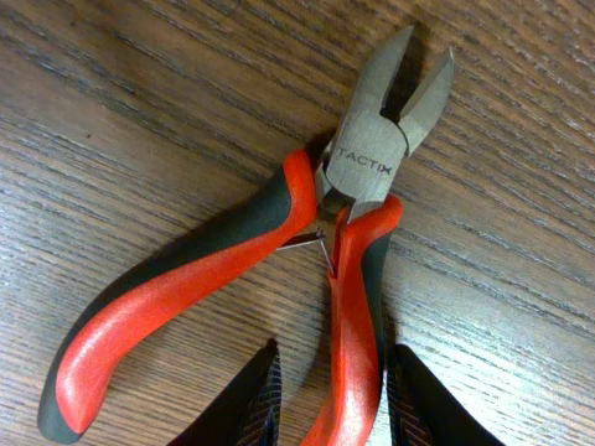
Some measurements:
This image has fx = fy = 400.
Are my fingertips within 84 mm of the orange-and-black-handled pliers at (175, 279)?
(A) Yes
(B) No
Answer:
A
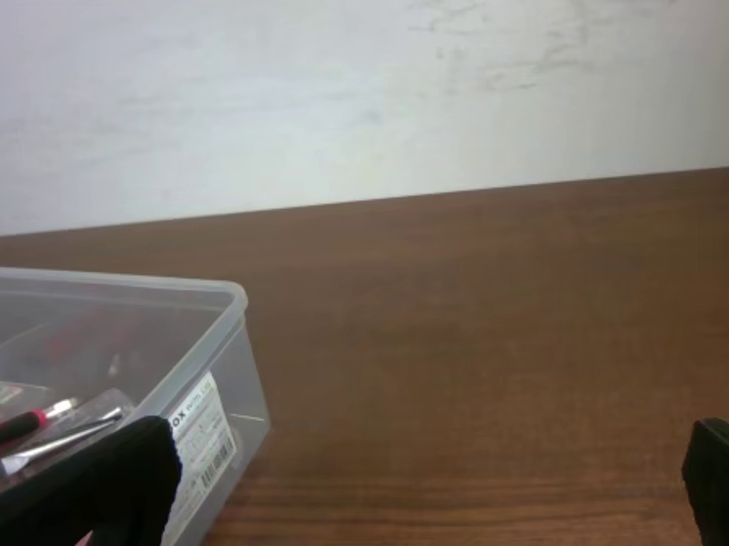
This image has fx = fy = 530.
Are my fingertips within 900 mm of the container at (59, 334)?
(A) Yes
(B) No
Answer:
A
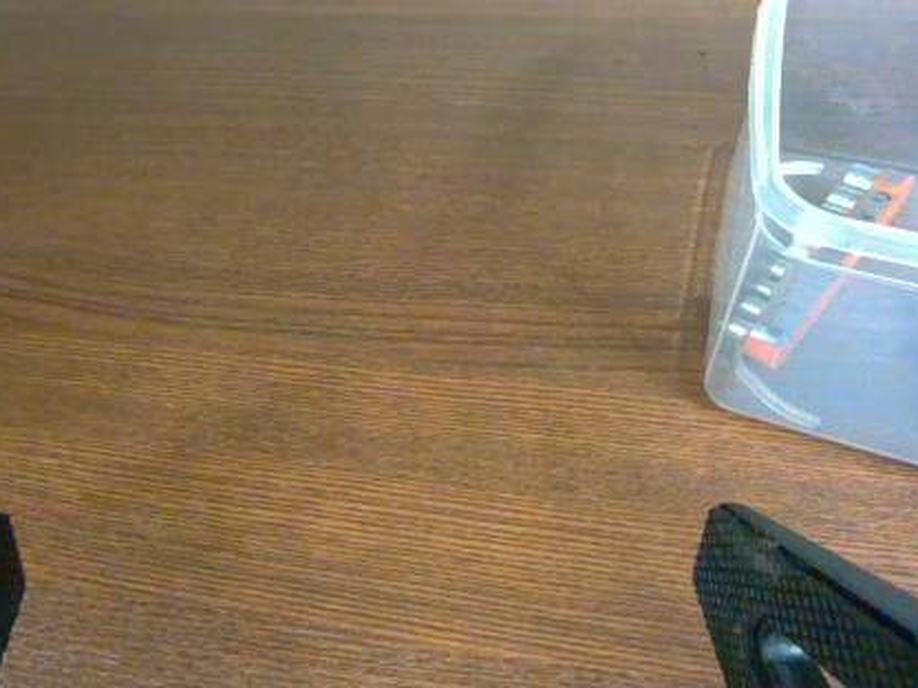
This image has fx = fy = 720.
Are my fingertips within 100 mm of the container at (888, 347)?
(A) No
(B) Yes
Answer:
A
